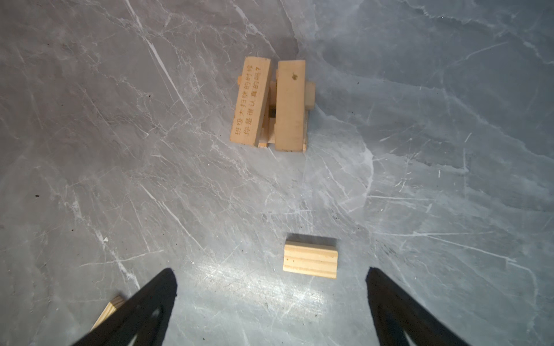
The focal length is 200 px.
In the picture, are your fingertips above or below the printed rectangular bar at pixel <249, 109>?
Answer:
Below
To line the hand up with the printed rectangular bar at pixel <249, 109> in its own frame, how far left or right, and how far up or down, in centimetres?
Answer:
1.7 centimetres to the left and 5.2 centimetres up
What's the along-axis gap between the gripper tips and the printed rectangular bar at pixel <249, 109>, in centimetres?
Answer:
11.7 centimetres
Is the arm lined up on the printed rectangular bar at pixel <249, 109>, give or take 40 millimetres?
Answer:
Nope
